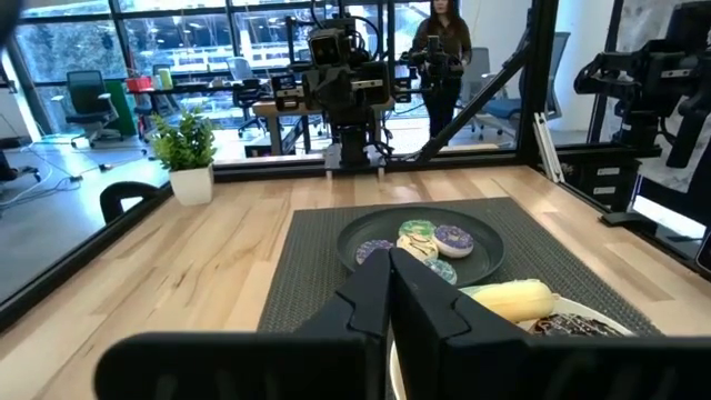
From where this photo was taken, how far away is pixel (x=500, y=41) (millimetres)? About 3685 mm
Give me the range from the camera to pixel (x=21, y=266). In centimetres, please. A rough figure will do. About 219 cm
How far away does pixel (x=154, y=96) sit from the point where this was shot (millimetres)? About 3827 mm
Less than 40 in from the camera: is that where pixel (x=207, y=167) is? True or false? True
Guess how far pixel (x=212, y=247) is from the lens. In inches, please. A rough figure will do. About 20 in
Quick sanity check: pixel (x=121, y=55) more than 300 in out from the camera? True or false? False
